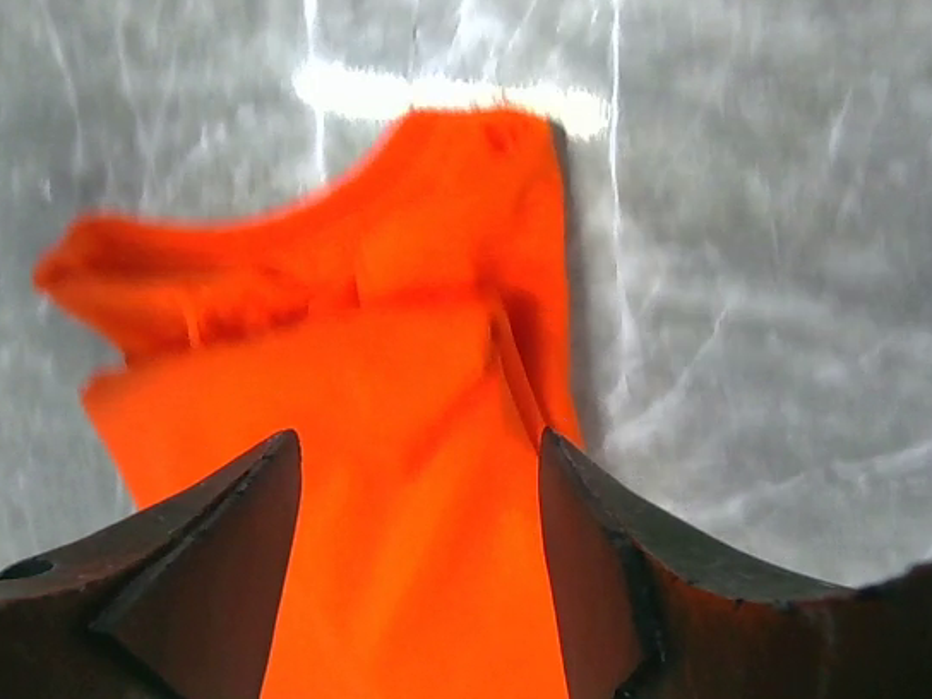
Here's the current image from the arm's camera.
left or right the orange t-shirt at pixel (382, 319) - left
